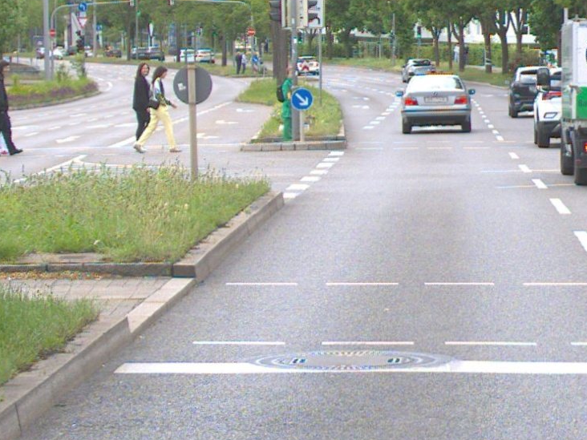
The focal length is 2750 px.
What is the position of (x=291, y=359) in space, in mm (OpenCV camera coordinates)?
(-9, 743, 14797)

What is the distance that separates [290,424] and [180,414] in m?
0.62

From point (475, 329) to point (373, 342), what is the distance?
3.15 ft

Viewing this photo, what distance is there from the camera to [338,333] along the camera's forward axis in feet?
53.3

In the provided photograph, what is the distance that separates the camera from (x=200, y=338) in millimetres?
15830

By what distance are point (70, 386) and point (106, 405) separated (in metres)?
0.36

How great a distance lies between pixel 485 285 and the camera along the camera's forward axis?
1960 cm

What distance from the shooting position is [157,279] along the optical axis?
19585 millimetres

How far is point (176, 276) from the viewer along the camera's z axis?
63.9 ft

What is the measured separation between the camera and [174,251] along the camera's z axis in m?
19.8

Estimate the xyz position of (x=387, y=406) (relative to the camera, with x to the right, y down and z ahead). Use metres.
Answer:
(0.44, 0.87, 12.87)

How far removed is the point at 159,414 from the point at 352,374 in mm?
1719

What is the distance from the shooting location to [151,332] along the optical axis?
1567 cm

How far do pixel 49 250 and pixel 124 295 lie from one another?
2.05 m

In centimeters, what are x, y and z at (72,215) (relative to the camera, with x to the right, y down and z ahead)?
(-171, -4, 2153)

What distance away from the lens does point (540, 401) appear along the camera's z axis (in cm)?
1292

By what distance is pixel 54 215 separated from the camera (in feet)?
71.1
